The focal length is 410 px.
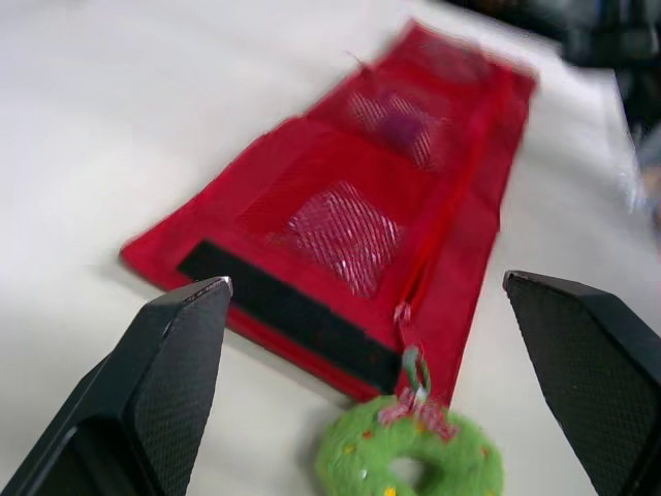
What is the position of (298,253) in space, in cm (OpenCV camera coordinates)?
(-1.8, 0.2, 21.9)

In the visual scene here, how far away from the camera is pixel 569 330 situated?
7.6 centimetres

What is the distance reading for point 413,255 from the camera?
24.0cm

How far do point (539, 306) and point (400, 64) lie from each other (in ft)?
1.257

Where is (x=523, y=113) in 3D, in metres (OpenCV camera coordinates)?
(0.193, -0.140, 0.410)

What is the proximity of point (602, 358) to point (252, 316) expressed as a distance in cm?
14.7

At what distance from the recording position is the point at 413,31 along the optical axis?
1.552 ft

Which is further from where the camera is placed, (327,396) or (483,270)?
(483,270)

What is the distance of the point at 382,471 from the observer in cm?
15.2

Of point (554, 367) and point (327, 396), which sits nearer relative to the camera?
point (554, 367)

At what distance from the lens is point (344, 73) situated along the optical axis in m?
0.390

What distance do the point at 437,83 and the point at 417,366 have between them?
30.8 centimetres

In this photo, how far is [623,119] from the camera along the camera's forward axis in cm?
45.6

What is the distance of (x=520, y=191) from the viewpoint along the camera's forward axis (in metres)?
0.322

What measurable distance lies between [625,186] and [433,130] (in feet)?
0.613

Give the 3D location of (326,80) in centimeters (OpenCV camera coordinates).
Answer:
(-0.6, -15.8, 37.4)

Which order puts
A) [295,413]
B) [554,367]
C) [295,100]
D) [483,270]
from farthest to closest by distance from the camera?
1. [295,100]
2. [483,270]
3. [295,413]
4. [554,367]

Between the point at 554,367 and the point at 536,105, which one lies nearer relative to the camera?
the point at 554,367

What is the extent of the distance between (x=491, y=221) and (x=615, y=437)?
238mm

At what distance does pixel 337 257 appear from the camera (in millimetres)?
222

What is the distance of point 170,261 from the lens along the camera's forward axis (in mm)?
196

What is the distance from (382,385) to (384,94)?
266 mm

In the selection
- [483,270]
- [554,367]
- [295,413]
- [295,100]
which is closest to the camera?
[554,367]
